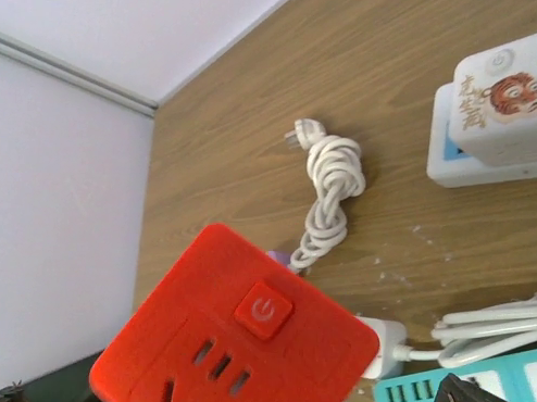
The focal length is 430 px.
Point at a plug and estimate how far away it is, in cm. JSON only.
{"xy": [387, 365], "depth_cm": 33.8}
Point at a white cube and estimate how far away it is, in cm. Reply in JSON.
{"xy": [517, 90], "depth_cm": 23.4}
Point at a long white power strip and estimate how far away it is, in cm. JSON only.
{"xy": [452, 167], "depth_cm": 31.7}
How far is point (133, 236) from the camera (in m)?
0.85
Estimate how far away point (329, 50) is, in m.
0.49
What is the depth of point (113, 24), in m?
0.69
